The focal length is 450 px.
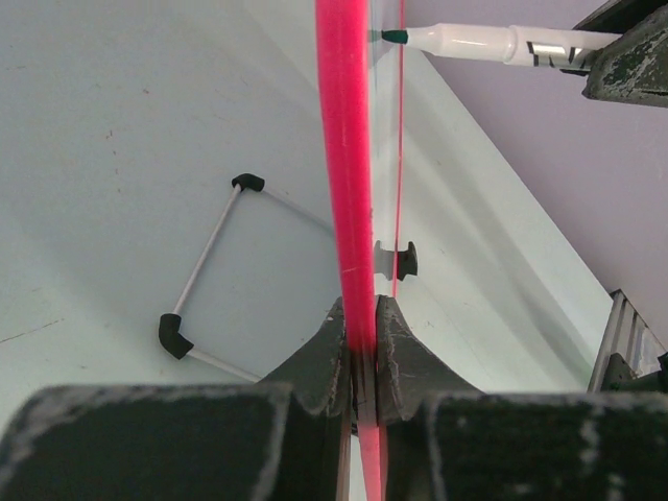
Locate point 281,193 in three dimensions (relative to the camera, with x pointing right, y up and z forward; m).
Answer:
(-0.042, 0.047, 0.373)

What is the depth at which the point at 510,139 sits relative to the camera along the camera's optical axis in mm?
769

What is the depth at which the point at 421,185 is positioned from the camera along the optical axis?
52.0cm

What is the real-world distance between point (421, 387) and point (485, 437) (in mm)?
43

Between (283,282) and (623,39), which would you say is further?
(283,282)

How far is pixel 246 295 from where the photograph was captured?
0.302 m

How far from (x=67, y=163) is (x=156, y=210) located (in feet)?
0.180

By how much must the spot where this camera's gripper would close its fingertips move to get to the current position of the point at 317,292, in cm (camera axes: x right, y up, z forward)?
(-2.3, -1.2, 19.0)

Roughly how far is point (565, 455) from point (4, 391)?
240 mm

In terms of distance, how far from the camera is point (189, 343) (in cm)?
25.9

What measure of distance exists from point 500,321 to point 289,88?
33.0 cm

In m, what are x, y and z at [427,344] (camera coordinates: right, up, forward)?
(0.081, -0.081, 0.380)

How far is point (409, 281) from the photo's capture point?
1.349 feet

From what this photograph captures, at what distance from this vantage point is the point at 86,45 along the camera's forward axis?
1.112 ft

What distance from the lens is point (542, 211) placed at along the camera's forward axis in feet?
2.367

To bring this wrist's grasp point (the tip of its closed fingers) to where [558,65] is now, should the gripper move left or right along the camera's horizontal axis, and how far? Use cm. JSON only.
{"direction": "right", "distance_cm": 5.2}

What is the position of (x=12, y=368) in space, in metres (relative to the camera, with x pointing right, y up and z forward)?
(-0.143, -0.053, 0.211)

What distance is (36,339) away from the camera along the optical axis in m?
0.222

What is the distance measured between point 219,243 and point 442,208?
0.975 ft

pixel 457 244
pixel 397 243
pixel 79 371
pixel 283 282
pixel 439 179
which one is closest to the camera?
pixel 79 371

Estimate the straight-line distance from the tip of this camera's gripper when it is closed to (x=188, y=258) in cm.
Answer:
17.7

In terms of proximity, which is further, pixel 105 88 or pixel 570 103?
pixel 570 103

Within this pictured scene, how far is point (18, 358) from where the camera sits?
0.214 meters

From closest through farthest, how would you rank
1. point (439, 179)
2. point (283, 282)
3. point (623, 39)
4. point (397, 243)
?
point (623, 39) < point (283, 282) < point (397, 243) < point (439, 179)

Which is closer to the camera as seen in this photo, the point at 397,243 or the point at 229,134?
the point at 229,134

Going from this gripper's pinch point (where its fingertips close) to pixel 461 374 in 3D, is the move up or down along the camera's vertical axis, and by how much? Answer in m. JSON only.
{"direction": "down", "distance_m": 0.089}
